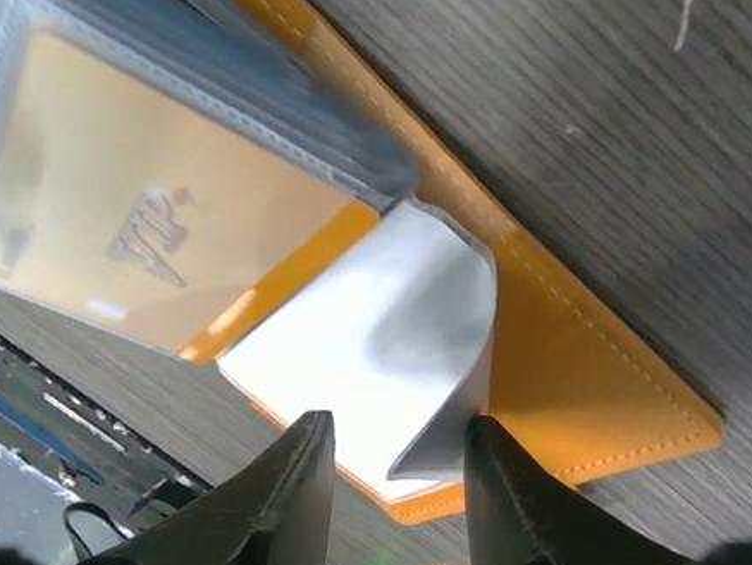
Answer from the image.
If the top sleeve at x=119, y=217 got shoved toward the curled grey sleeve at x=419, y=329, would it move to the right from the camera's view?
Yes.
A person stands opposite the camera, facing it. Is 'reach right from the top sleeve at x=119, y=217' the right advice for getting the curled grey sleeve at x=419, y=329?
No.
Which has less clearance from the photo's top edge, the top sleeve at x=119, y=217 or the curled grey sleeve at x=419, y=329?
The top sleeve.
